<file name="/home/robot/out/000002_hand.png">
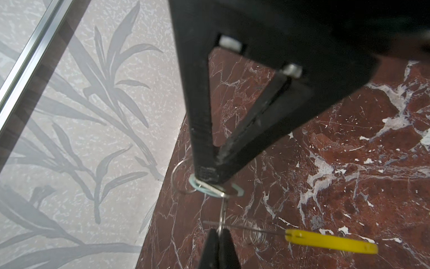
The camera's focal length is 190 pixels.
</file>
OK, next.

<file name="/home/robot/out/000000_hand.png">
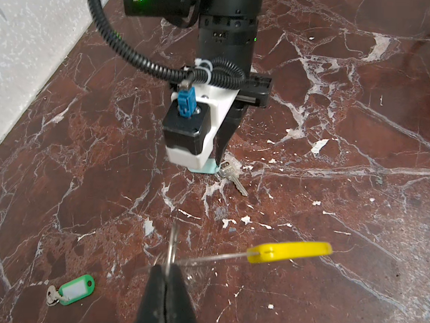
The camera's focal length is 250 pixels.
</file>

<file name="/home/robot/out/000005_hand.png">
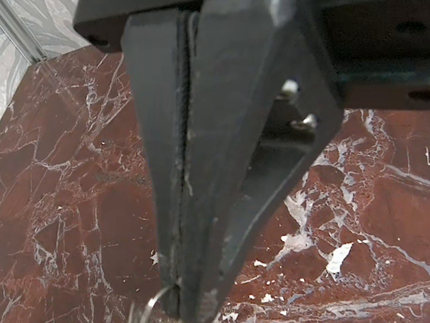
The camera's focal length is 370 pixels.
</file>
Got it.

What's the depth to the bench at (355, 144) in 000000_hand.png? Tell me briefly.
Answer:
The bench at (355, 144) in 000000_hand.png sits about 35.7 cm away.
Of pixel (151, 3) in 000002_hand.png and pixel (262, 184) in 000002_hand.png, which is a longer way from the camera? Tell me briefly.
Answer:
I'd go with pixel (151, 3) in 000002_hand.png.
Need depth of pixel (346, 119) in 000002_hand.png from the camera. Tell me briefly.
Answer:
25.6 cm, roughly.
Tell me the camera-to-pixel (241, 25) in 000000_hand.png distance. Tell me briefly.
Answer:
22.1 cm or so.
